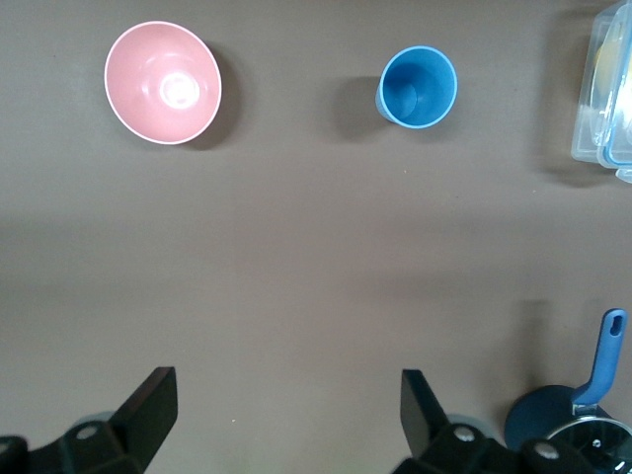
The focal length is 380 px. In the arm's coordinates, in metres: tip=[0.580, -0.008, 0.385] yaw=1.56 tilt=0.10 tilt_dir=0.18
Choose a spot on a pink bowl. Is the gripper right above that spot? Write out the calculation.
Pink bowl: pixel (163, 83)
Where the gripper would land: (302, 223)
Offset right in the picture ≈ -0.173 m
Offset up in the picture ≈ 0.185 m
Picture right, in the arm's axes = (cos(yaw), sin(yaw)) = (cos(1.56), sin(1.56)) = (0.011, 1.000)
Picture up, in the arm's axes = (-sin(yaw), cos(yaw)) = (-1.000, 0.011)
Move = offset right × picture right + offset up × picture up = -0.173 × (0.011, 1.000) + 0.185 × (-1.000, 0.011) = (-0.187, -0.171) m
New position = tip + move = (0.580, -0.008) + (-0.187, -0.171) = (0.393, -0.179) m
Distance to move = √((-0.187)² + (-0.171)²) = 0.253 m
Lined up (within 0.02 m)? 0.253 ≥ 0.02, so no
